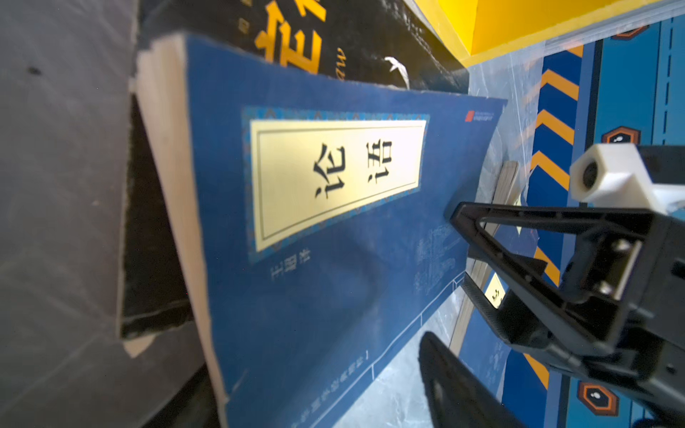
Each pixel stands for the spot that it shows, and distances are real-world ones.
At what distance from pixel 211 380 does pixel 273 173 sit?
0.189 ft

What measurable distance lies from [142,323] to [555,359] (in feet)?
0.65

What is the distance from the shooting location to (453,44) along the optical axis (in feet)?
0.65

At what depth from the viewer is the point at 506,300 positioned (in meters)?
0.18

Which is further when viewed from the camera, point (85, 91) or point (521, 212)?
point (521, 212)

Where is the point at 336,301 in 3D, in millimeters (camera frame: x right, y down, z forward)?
(1, 36, 101)

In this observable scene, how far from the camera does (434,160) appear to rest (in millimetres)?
134

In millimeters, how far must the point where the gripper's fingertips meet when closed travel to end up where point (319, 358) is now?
10

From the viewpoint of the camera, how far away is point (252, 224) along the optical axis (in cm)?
6.9

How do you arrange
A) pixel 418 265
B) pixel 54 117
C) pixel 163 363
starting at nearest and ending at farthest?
1. pixel 54 117
2. pixel 163 363
3. pixel 418 265

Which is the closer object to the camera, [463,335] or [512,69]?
[463,335]

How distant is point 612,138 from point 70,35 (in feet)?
2.16

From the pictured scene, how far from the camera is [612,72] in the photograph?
429 mm

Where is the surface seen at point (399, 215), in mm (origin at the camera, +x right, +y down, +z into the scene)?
(33, 3, 121)

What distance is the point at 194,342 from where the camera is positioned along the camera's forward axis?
91 millimetres

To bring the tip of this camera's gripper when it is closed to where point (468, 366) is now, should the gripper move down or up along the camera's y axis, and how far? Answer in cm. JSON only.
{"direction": "down", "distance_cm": 11.0}

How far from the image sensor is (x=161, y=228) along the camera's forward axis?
69 mm

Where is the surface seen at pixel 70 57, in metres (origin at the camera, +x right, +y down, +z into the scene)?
(-0.073, -0.040, 0.066)

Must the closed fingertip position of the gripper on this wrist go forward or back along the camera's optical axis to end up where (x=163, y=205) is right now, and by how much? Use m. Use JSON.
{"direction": "back", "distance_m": 0.026}

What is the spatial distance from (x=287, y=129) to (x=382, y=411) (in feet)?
0.65

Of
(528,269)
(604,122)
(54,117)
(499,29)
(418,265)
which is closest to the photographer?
(54,117)

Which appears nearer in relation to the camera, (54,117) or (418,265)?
(54,117)

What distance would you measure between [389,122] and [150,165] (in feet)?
0.28

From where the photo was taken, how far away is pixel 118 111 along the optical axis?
73 mm

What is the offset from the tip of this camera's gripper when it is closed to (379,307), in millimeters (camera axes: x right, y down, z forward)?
(24, -4, 30)

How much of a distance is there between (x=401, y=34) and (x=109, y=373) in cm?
18.6

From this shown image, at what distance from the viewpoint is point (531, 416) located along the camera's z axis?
420 millimetres
